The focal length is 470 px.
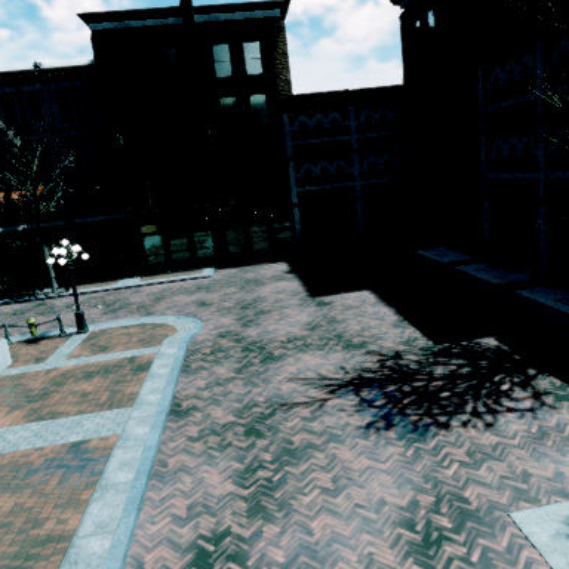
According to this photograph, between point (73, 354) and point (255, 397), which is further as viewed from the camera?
point (73, 354)

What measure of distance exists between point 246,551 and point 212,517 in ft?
3.33

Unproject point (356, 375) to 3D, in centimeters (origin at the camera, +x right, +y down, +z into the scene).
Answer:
(190, 235, 1249)

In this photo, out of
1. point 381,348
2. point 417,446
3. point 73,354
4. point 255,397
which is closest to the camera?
point 417,446

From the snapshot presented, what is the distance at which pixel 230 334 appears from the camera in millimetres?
17053

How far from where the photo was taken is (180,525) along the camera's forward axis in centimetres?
798

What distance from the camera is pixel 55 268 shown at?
32.9 metres

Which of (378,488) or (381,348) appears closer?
(378,488)

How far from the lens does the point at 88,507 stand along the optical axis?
27.9 feet

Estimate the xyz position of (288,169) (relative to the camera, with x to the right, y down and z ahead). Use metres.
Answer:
(0.27, -7.09, 28.72)

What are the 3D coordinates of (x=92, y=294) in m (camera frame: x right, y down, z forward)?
(-10.57, 0.47, 26.73)

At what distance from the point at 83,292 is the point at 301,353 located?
672 inches

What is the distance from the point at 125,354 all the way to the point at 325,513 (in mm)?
10050

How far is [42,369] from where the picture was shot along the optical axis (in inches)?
608

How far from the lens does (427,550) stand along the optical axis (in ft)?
22.3

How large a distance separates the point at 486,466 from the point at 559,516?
142 cm

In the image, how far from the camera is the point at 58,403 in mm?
12850

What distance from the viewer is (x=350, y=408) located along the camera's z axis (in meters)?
10.9

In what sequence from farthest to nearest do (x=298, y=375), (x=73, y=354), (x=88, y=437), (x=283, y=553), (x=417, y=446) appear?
(x=73, y=354), (x=298, y=375), (x=88, y=437), (x=417, y=446), (x=283, y=553)

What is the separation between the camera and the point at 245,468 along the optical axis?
921cm

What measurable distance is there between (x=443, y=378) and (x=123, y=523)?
7656 mm

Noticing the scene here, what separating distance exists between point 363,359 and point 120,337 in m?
9.33

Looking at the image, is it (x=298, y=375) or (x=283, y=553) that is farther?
(x=298, y=375)
